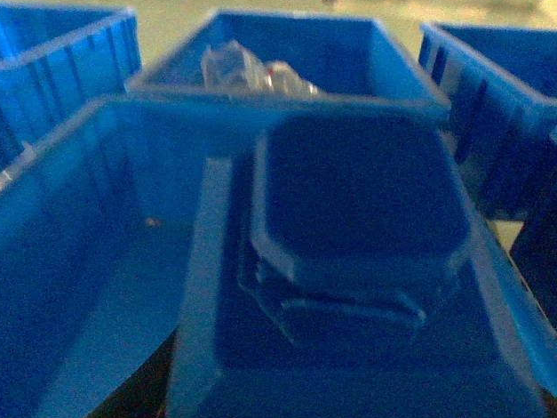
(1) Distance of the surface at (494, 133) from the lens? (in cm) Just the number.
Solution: 45.3
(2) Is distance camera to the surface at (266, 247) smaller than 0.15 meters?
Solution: yes
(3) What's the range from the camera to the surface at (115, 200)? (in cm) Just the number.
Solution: 37.9
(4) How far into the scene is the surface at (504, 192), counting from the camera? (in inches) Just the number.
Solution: 17.5
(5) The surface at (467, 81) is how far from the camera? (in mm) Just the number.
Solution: 524
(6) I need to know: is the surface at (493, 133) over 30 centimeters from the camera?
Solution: yes
